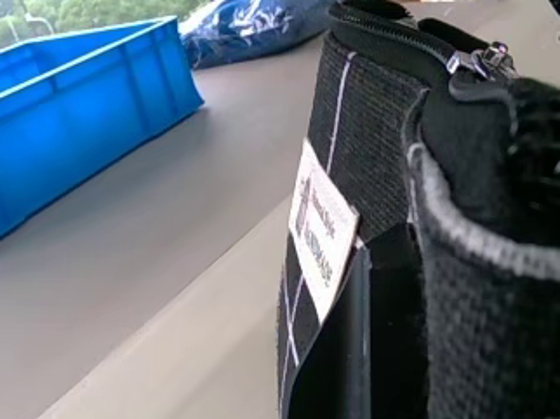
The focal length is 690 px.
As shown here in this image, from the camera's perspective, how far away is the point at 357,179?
11.5cm

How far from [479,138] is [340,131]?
6.5cm

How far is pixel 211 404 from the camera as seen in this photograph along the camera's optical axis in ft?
0.742

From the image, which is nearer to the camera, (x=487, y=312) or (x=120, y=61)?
(x=487, y=312)

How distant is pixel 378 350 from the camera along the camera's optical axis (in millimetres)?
64

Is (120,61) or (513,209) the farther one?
(120,61)

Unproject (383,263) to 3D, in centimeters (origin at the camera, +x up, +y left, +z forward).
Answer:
(-0.6, -1.1, 7.3)

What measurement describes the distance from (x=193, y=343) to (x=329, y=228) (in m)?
0.153

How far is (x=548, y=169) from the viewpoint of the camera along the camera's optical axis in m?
0.054

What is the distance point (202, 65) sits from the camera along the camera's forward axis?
2.561 ft

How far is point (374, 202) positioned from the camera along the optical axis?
10.7 centimetres

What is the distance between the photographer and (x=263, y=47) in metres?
0.743

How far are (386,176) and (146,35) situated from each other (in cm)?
50.4

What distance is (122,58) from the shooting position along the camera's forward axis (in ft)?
1.819

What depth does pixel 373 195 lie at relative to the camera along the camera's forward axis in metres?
0.108

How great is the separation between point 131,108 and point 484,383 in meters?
0.530

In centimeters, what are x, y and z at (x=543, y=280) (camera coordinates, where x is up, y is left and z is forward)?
(-0.5, -2.0, 5.1)

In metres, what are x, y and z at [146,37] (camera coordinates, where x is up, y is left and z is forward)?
(0.139, 0.105, 0.573)

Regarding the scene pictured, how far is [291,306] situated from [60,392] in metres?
0.148

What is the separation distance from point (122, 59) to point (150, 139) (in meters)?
0.069
